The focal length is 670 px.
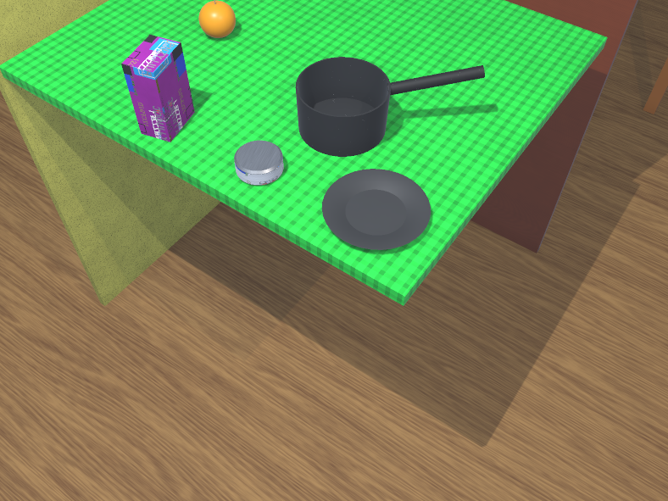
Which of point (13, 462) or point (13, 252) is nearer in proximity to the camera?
point (13, 462)

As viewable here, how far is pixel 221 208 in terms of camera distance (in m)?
2.314

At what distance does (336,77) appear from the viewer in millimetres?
1283

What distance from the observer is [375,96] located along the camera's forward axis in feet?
4.194

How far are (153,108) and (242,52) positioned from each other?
0.310m

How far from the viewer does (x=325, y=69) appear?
1.261 m

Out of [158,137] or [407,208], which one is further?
[158,137]

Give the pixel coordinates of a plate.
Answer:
(375,209)

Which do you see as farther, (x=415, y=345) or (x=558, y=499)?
(x=415, y=345)

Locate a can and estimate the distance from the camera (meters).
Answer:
(258, 163), 1.161 meters

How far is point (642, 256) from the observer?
220.0cm

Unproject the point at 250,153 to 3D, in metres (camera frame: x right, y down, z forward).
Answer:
(-0.146, -0.169, 1.176)

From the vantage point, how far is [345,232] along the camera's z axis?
3.595 feet

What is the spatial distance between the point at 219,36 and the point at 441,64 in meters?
0.471

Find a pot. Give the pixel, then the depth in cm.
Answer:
[354, 97], 131.4 cm

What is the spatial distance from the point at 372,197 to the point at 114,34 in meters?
0.723

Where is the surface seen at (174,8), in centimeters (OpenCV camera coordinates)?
(-36.1, -54.7, 151.7)

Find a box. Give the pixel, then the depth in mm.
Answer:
(158, 87), 1149 mm

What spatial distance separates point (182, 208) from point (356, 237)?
120.0cm

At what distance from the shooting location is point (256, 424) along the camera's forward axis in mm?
1829

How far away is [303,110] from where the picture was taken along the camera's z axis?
1186mm
